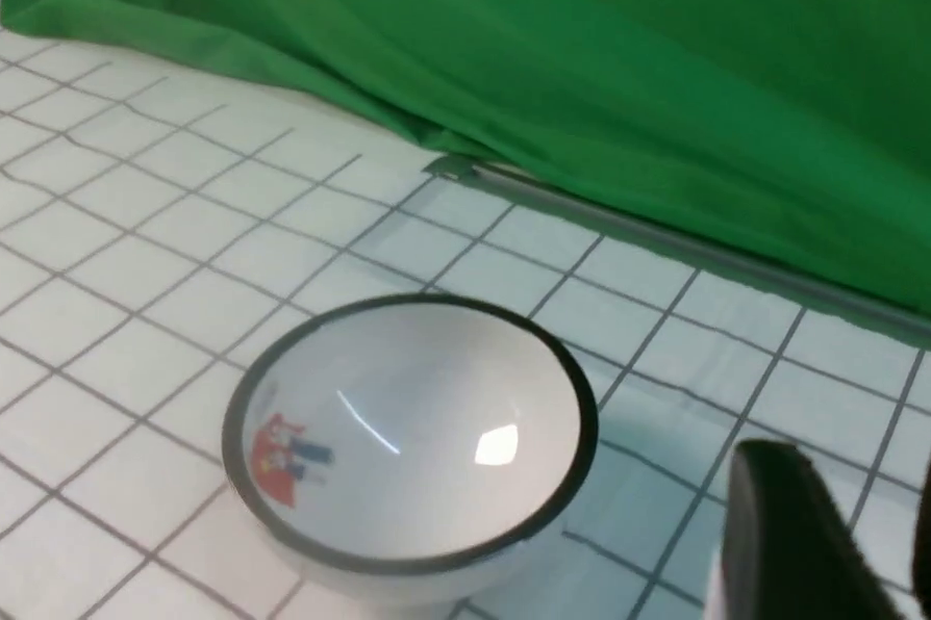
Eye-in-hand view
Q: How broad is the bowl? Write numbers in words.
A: Eleven centimetres
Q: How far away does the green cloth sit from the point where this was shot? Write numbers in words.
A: Thirty-eight centimetres
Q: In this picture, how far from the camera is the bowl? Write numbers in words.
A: Thirty-two centimetres
